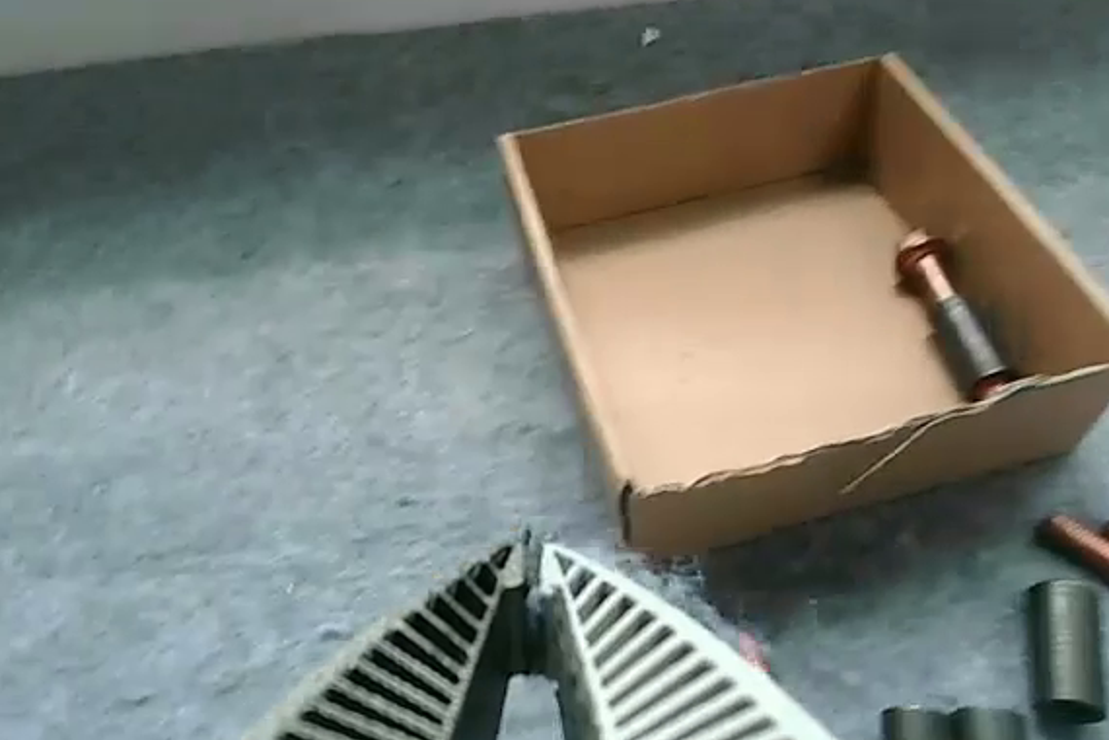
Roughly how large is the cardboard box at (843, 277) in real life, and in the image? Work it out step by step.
Actual size ≈ 15.2 cm
Endpoints: (566, 353), (1043, 223)
Size in the image = √((1043 - 566)² + (353 - 223)²) = 494 px
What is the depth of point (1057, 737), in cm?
23.1
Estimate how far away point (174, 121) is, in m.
0.42
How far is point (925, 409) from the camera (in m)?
0.29
